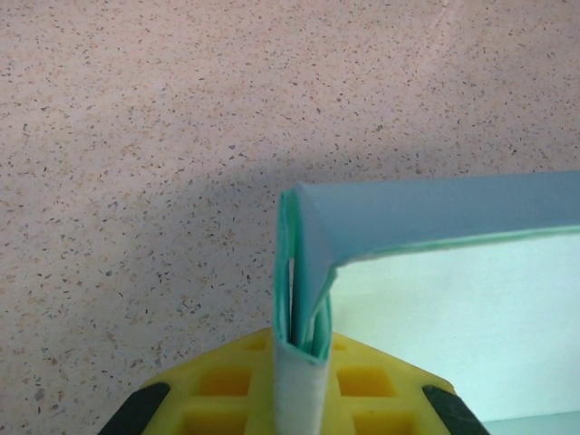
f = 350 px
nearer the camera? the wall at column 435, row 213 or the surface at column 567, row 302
wall at column 435, row 213

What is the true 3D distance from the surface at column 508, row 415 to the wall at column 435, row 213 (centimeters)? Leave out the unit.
11.0

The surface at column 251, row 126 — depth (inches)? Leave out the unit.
9.9

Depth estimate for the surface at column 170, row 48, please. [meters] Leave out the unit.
0.282

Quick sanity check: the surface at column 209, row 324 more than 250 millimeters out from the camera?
no

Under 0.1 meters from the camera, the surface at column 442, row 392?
yes

